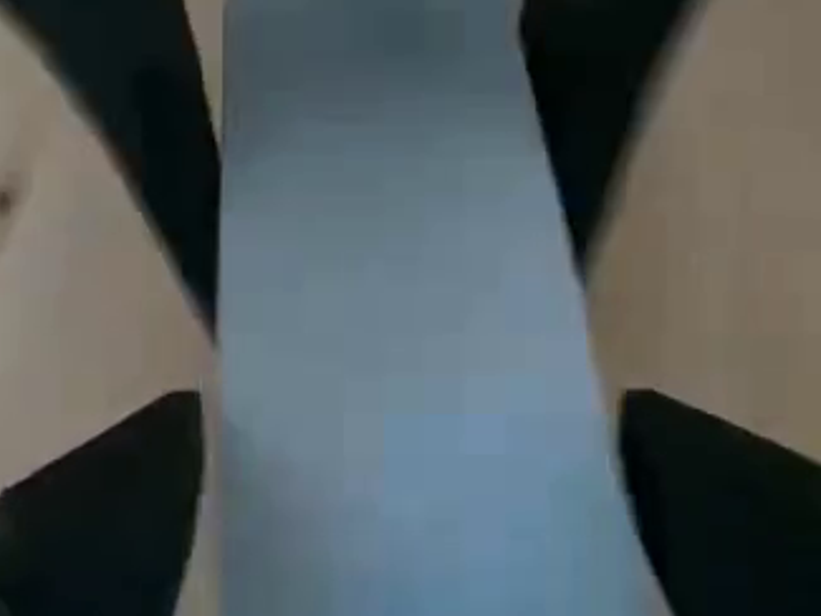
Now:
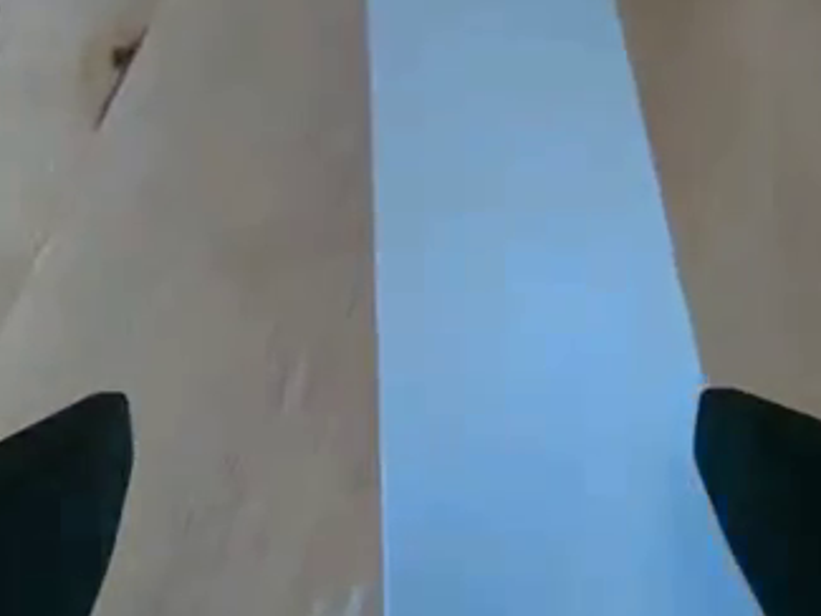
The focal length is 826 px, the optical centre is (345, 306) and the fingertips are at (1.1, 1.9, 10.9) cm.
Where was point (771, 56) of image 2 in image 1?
[716, 167]
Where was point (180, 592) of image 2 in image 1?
out of view
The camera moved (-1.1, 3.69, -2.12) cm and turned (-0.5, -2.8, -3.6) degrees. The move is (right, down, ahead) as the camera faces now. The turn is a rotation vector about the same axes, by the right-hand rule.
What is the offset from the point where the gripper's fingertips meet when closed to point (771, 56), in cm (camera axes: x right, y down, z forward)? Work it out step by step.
In image 1: (716, 167)
Lens distortion: small
Without the rotation = (716, 167) rotated by (0.5, 2.8, 3.6) degrees = (775, 182)
Disparity in y = 182 - 56 = 126 px
Pixels from centre = 182 - 306 = -124 px
Depth = (focal length * move down - pixels from centre * move ahead) / disparity = (826 * 3.69 - (-124) * (-2.12)) / 126 = (3047.94 - 262.88) / 126 = 2785.06 / 126 = 22.1 cm
Right of the camera = (x - centre x) * depth / focal length = (771 - 345) * 22.1 / 826 = 11.4 cm
Down from the camera = (y - centre y) * depth / focal length = (56 - 306) * 22.1 / 826 = -6.7 cm
From the fingertips = (right, down, depth) - fingertips = (11.4, -6.7, 22.1) - (1.1, 1.9, 10.9) = (10.3, -8.6, 11.2) cm
Would closing now pinch that exact spot? no
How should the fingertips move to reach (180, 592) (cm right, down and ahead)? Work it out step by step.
In image 1: out of view, so can't triangulate
Estimated depth ≈ 16.8 cm
Right of the camera = (x - centre x) * depth / focal length = (180 - 345) * 16.8 / 826 = -3.4 cm
Down from the camera = (y - centre y) * depth / focal length = (592 - 306) * 16.8 / 826 = 5.8 cm
From the fingertips = (right, down, depth) - fingertips = (-3.4, 5.8, 16.8) - (1.1, 1.9, 10.9) = (-4.5, 3.9, 5.9) cm
Would closing now pinch that exact spot? no
